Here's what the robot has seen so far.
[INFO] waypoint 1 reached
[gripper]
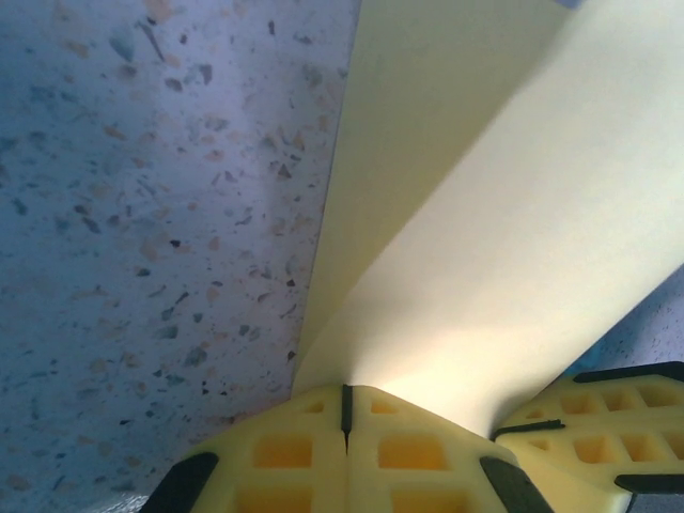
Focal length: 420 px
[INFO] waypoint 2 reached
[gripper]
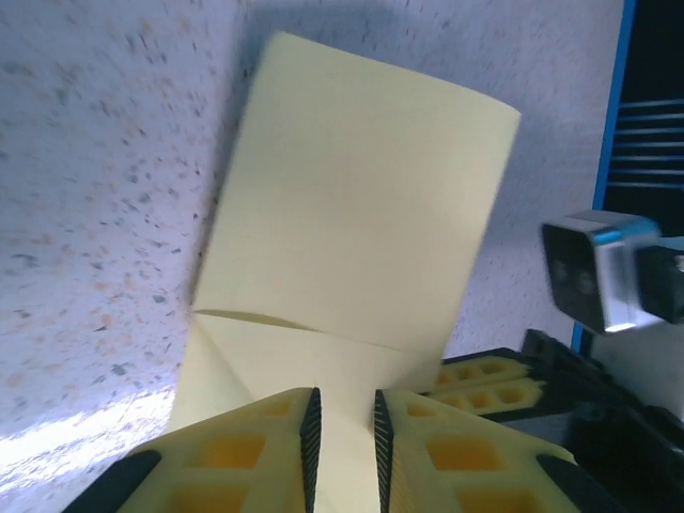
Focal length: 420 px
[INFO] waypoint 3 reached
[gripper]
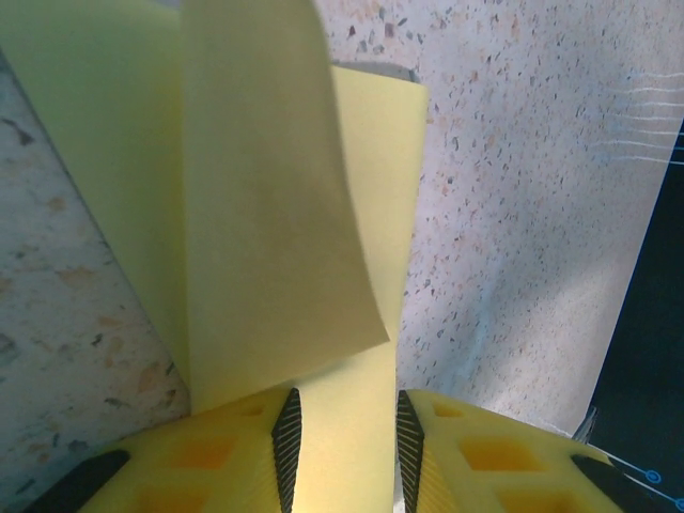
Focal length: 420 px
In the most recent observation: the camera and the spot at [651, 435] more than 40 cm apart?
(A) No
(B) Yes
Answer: B
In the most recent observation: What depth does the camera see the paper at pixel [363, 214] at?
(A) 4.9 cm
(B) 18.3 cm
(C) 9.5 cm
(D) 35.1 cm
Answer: C
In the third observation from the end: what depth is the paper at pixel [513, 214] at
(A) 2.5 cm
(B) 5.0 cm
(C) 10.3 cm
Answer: C
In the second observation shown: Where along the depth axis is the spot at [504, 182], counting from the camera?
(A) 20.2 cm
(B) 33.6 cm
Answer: B
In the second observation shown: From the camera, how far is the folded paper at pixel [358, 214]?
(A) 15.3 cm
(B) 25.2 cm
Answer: A
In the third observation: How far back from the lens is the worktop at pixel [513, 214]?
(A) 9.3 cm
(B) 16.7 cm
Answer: B
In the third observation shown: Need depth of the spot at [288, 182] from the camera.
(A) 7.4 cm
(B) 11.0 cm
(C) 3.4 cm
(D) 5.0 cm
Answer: A
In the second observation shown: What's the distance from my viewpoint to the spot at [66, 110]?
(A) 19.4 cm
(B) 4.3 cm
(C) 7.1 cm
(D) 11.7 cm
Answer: D
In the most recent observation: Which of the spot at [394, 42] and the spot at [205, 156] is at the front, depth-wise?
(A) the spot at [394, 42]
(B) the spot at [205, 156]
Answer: B
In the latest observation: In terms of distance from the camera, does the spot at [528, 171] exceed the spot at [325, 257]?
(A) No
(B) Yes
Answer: B
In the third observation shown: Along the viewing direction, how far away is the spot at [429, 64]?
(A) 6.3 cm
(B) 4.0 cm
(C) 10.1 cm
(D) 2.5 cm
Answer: C
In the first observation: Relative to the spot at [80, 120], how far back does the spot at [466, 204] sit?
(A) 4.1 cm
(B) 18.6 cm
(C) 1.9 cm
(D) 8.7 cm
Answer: A
